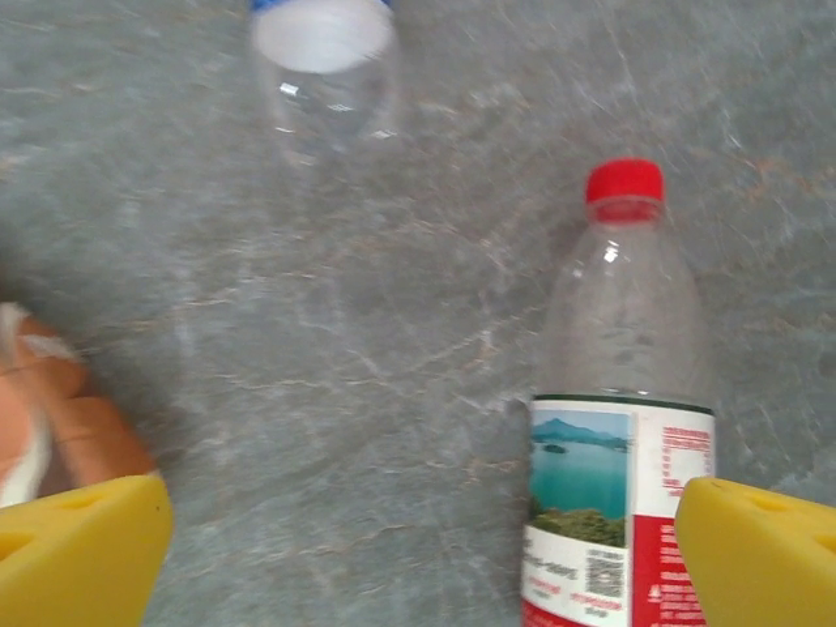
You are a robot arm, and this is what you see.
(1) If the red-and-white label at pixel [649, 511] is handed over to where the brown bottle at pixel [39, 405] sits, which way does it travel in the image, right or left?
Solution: Left.
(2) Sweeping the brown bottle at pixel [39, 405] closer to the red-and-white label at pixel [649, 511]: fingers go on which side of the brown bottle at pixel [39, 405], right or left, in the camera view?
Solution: Left.
